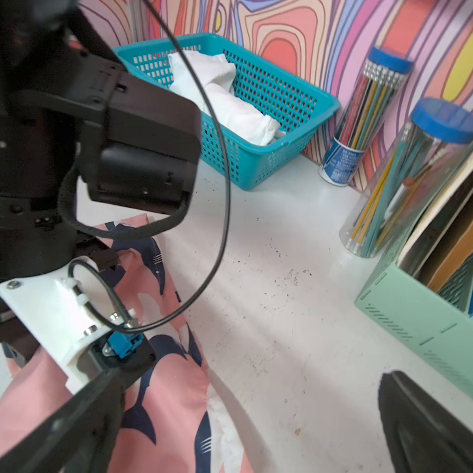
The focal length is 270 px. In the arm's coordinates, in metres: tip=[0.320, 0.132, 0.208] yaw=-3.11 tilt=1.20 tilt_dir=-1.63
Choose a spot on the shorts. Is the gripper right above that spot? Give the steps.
Shorts: at (177, 409)
Where the gripper would land: (214, 446)
Error right in the image ≈ -0.036 m
Error up in the image ≈ 0.025 m
Image right, in the arm's axes = (cos(yaw), sin(yaw)) = (cos(-3.11), sin(-3.11)) = (-1.000, -0.032)
Image up, in the arm's axes = (-sin(yaw), cos(yaw)) = (0.032, -1.000)
Move = error right × image right + error up × image up = -0.036 × (-1.000, -0.032) + 0.025 × (0.032, -1.000) = (0.037, -0.024) m
Target = tip + move = (0.320, 0.132) + (0.037, -0.024) = (0.357, 0.108) m
Distance to move = √(0.037² + (-0.024)²) = 0.044 m
Lined up (within 0.02 m)? 0.044 ≥ 0.02, so no
